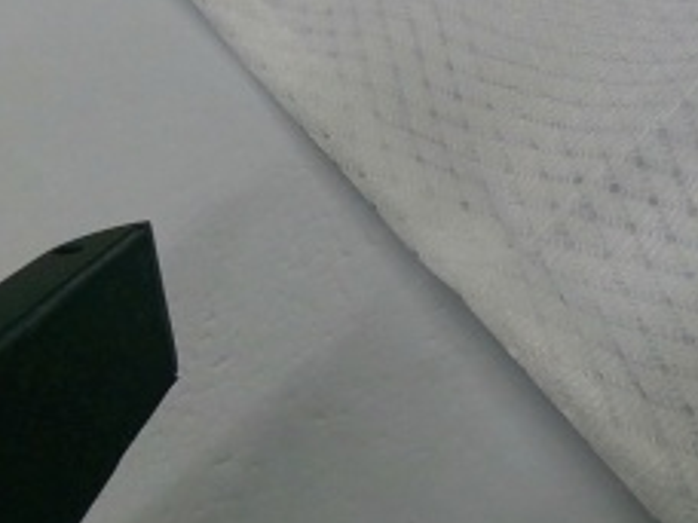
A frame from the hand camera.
Comparing point (182, 322) and point (632, 429), the more distant object is point (182, 322).
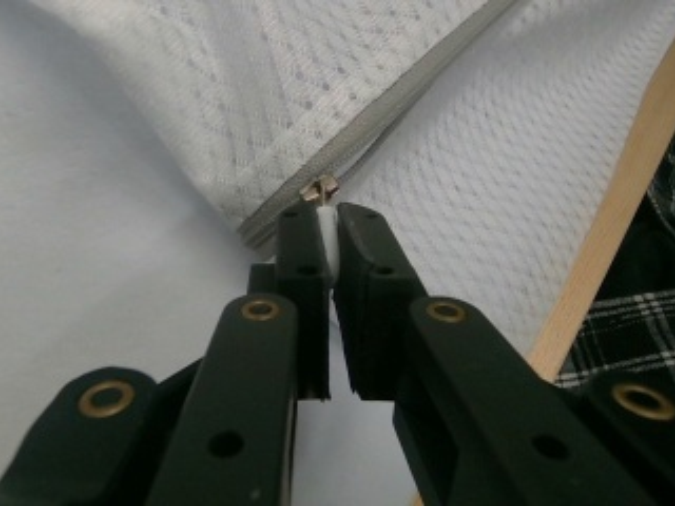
Comparing point (49, 279) and point (671, 262), the more distant object is point (671, 262).
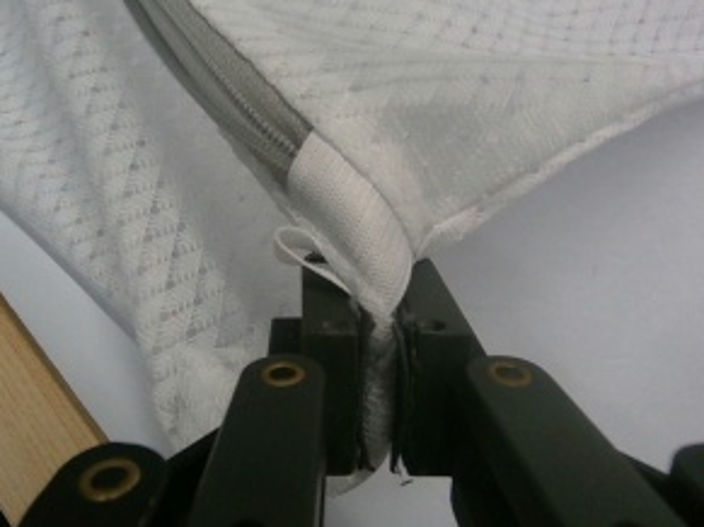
Comparing point (586, 269) and point (378, 409), the more distant object is point (586, 269).
